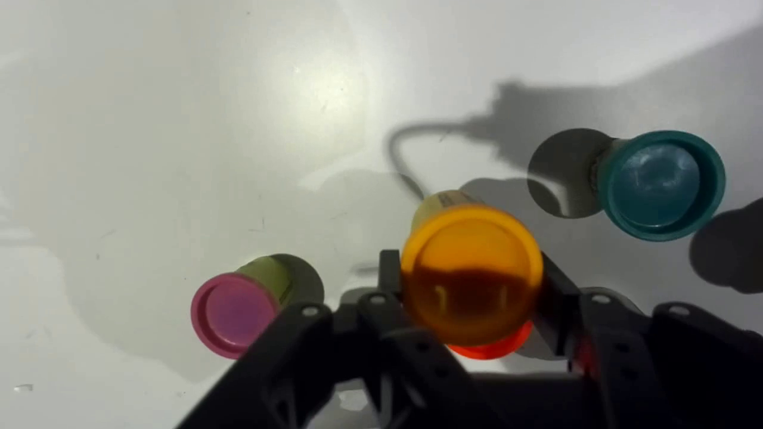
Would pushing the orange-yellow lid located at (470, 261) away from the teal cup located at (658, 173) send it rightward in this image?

no

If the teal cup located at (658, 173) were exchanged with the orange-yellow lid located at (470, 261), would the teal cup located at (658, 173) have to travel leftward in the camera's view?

yes

